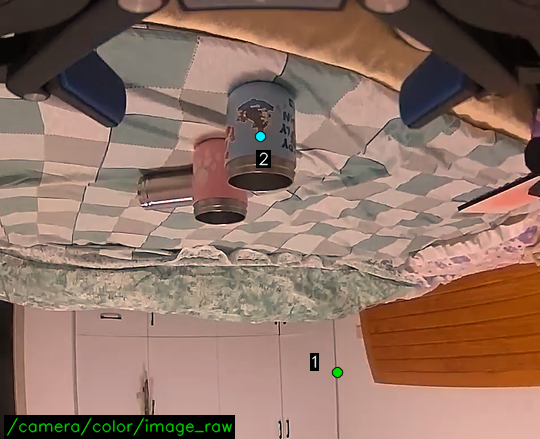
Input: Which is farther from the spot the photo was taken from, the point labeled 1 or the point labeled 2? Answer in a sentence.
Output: That's the point labeled 1.
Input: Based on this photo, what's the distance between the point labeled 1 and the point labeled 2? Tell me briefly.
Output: 2.63 m
